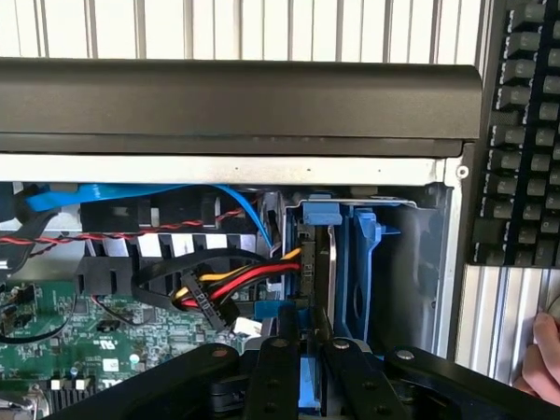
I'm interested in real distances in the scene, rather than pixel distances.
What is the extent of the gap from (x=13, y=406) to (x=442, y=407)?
0.38m

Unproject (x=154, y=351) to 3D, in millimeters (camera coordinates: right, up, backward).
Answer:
(-110, -124, -317)

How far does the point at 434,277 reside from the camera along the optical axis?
0.17 metres

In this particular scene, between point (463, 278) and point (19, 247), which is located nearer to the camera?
point (19, 247)

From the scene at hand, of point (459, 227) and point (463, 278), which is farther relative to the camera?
point (463, 278)

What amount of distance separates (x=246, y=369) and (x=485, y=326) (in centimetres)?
32.9

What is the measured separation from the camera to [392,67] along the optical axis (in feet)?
0.48

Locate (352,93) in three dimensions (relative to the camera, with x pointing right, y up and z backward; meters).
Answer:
(0.028, 0.045, -0.142)

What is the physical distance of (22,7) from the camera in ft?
0.96

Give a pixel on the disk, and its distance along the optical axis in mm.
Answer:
[332,269], 174 mm

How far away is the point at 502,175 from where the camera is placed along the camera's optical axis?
291mm

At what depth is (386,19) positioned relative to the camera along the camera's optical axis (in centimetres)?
30.7

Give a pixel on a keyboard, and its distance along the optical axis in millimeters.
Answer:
[526,128], 285 millimeters

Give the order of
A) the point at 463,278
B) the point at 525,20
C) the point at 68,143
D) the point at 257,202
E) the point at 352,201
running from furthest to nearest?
1. the point at 463,278
2. the point at 525,20
3. the point at 257,202
4. the point at 352,201
5. the point at 68,143

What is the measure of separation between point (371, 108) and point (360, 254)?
0.08 m

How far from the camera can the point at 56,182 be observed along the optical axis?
0.478 feet

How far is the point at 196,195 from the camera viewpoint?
209 millimetres

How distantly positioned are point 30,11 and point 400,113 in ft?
1.04

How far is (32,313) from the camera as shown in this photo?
30.7 cm
